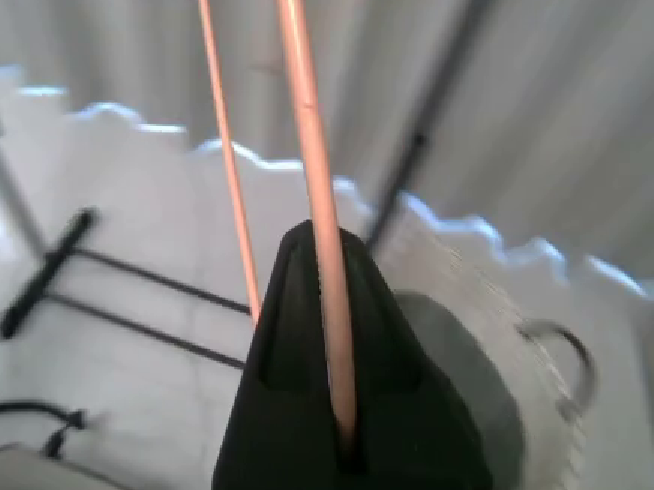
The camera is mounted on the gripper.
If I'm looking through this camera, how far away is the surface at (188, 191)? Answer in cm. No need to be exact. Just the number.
141

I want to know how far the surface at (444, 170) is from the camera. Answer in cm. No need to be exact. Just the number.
139

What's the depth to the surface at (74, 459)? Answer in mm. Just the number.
946

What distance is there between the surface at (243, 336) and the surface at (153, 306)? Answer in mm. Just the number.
242

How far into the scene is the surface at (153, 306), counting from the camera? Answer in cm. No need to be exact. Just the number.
118

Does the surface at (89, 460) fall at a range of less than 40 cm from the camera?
No.

